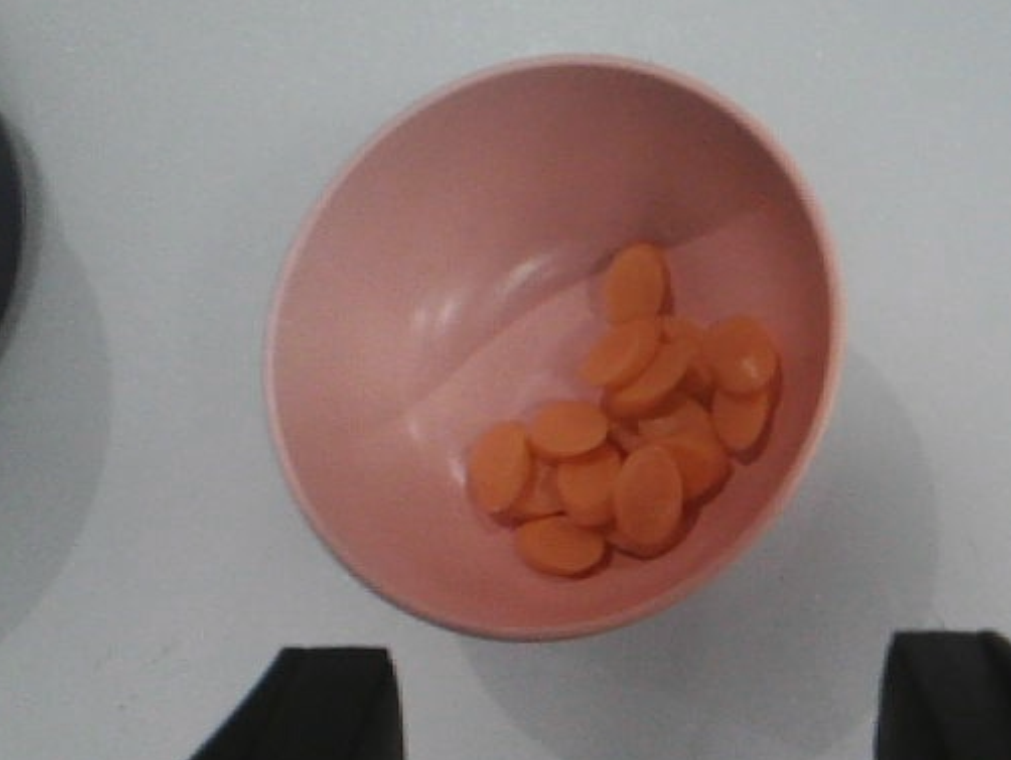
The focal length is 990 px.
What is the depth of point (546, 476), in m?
0.271
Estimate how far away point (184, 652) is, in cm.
29.5
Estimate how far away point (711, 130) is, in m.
0.248
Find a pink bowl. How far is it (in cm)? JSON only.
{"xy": [436, 309], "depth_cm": 27.8}
